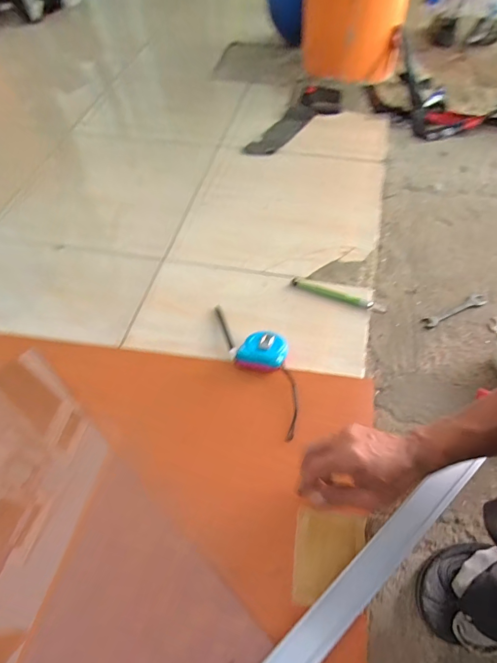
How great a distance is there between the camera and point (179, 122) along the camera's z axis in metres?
1.099

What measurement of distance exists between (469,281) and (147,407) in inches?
24.59

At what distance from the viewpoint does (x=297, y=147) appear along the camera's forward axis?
972 millimetres

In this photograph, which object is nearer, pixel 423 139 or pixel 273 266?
pixel 273 266

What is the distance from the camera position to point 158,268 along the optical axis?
2.438 feet

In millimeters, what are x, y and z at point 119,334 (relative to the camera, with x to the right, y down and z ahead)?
(-215, 9, 653)

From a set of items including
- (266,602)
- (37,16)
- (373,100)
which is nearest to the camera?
(266,602)

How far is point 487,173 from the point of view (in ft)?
3.049

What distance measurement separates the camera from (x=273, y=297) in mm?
688

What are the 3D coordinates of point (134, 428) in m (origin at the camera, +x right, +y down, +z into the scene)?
(-0.162, 0.142, 0.541)

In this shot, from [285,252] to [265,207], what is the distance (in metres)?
0.148

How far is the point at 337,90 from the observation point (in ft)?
3.707

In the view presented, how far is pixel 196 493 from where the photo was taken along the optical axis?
0.476 m

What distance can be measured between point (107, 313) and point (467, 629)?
2.232 ft

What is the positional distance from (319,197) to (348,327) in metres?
0.333

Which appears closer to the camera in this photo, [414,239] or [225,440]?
[225,440]

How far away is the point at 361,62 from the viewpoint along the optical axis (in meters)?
1.219

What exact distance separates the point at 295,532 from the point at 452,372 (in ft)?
1.189

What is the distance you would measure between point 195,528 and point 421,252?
0.660m

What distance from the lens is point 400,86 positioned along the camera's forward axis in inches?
44.96

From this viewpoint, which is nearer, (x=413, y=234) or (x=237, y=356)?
(x=237, y=356)

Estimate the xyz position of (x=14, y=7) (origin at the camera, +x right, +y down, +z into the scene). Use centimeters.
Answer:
(-79.4, -109.1, 151.2)

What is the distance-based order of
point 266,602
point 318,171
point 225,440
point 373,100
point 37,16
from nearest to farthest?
1. point 266,602
2. point 225,440
3. point 318,171
4. point 373,100
5. point 37,16
